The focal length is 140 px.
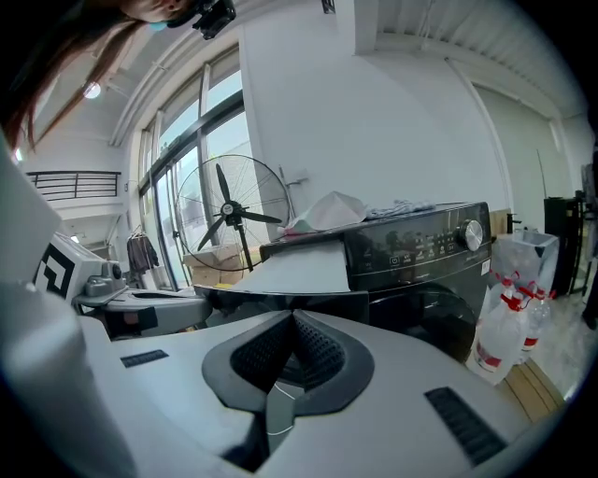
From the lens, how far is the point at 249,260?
3.108 ft

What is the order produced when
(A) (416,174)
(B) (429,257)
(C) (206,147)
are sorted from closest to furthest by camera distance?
(B) (429,257), (A) (416,174), (C) (206,147)

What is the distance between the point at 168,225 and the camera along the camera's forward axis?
1.878m

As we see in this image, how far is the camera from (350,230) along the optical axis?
251 millimetres

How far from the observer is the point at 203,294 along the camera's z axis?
14.2 cm

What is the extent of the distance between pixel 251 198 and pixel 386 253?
41.54 inches

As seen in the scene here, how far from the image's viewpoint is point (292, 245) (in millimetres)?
308

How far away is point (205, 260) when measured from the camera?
1.089m

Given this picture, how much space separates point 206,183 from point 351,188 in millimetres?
1636

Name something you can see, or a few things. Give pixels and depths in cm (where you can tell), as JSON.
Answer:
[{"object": "control panel", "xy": [420, 246], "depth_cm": 21.2}, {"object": "drawer", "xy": [299, 265]}]

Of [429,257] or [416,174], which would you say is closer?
[429,257]

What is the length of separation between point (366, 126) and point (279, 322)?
3.951 feet

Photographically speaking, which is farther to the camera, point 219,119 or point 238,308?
point 219,119

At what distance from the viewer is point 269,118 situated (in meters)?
0.928

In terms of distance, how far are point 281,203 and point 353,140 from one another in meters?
0.673

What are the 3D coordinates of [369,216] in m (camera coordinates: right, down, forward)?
(0.185, -0.064, 0.338)

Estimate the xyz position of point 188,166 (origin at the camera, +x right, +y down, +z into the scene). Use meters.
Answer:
(-1.573, -1.070, 1.598)

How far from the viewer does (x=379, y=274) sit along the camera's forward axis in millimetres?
239
